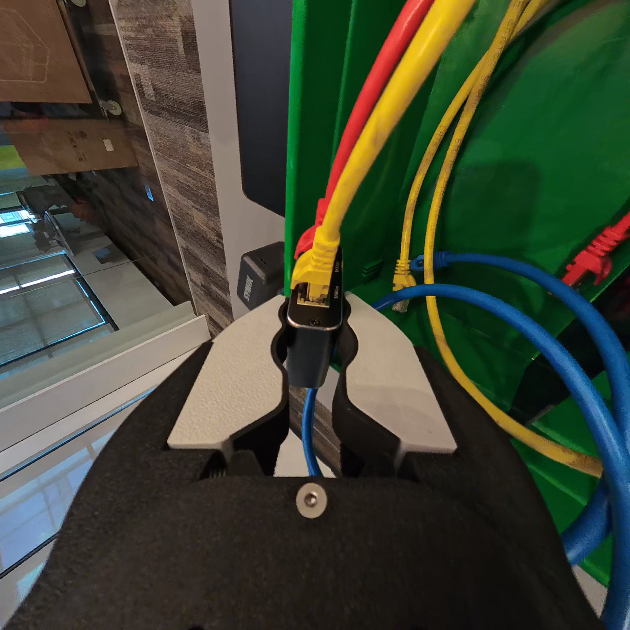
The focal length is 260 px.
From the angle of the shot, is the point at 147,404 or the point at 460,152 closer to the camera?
the point at 147,404

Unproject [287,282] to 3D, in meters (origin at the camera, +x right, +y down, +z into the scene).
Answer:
(-0.017, -0.020, 0.164)

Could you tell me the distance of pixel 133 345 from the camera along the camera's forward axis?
2.826m

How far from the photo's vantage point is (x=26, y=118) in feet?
6.224

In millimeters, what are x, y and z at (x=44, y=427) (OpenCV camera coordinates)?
(-2460, 1026, 2406)

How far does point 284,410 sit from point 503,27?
0.620 feet

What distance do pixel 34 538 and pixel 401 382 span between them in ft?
10.580

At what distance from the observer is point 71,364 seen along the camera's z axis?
101.99 inches

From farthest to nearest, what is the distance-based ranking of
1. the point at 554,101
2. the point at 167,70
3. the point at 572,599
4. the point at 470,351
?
1. the point at 167,70
2. the point at 470,351
3. the point at 554,101
4. the point at 572,599

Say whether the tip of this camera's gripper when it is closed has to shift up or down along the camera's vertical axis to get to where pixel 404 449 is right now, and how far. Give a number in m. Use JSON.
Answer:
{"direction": "down", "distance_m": 0.040}

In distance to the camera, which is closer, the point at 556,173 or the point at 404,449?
the point at 404,449

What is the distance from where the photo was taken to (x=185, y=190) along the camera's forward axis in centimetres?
203.8

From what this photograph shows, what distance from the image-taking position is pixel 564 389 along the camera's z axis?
12.9 centimetres

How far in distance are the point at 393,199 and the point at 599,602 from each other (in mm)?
390

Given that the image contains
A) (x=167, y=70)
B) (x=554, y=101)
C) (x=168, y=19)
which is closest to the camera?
(x=554, y=101)

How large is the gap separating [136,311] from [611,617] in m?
4.339

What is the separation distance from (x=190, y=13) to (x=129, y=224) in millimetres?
3145

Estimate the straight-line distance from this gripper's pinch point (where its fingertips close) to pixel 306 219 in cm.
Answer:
4.6

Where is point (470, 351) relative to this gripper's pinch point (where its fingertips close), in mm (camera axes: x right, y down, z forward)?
(111, 34, 43)

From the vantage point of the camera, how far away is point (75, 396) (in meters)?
2.475

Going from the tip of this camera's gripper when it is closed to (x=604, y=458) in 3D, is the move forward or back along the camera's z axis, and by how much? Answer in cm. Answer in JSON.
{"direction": "back", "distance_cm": 6.8}

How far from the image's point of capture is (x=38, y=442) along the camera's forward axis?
7.622 ft

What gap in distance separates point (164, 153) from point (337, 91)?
2470 mm

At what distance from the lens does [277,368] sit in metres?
0.083

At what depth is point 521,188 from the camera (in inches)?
5.86

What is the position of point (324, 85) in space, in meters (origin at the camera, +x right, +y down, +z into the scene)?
(0.004, -0.099, 0.114)

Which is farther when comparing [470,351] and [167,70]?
[167,70]
